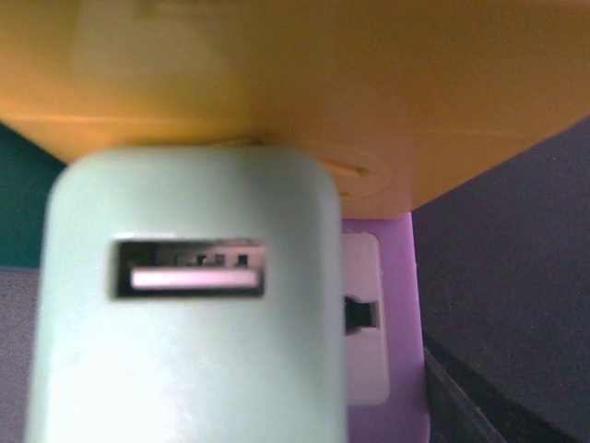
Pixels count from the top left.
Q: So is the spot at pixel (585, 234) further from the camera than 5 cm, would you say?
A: Yep.
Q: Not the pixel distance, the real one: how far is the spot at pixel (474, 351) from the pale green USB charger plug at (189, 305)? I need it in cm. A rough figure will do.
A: About 9 cm.
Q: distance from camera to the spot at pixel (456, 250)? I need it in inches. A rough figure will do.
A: About 4 in.
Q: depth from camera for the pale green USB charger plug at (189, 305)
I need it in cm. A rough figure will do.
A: About 4 cm.
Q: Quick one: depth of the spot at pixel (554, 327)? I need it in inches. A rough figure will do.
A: About 4 in.
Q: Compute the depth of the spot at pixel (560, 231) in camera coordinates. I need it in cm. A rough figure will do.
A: About 11 cm.
